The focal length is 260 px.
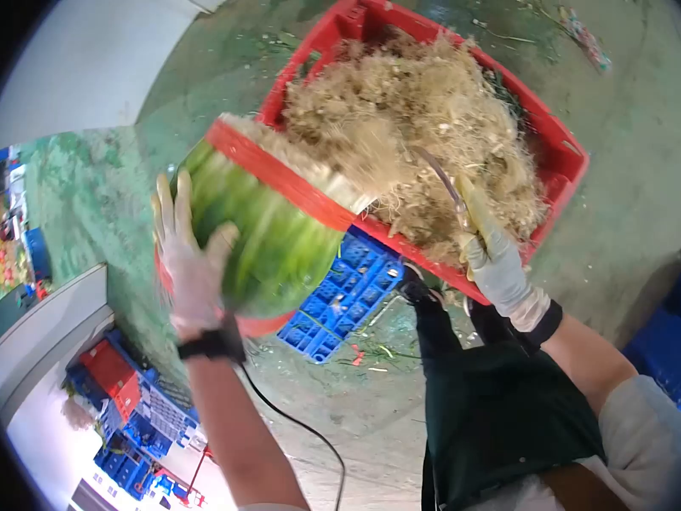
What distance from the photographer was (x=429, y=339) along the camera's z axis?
2.022ft

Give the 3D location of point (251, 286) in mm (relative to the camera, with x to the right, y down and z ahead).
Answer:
(-103, 35, 288)

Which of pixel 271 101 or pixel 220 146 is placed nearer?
pixel 220 146

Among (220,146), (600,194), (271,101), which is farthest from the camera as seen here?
(600,194)

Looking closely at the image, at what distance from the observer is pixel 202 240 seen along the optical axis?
0.27 m

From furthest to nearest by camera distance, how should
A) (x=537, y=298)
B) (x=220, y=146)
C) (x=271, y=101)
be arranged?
(x=271, y=101), (x=220, y=146), (x=537, y=298)

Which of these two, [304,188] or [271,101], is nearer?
[304,188]

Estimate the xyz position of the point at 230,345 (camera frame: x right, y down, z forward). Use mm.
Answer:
(-135, 107, 282)

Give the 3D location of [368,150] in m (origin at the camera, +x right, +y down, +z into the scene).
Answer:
(0.029, -0.116, 0.270)

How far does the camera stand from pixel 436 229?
0.51 metres

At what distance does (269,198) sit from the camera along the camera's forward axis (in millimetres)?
267

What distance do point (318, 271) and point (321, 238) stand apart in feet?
0.23

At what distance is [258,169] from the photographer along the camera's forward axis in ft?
0.87

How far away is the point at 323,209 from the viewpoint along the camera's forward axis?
298 mm

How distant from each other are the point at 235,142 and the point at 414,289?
670 mm

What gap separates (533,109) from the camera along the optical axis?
1.166 feet

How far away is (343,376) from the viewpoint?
41.89 inches

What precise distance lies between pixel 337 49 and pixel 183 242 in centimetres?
52.4

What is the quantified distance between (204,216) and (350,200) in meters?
0.18

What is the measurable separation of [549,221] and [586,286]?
25.28 inches

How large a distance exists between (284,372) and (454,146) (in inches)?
44.35

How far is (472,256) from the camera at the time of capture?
0.906 ft

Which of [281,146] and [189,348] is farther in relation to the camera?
[281,146]
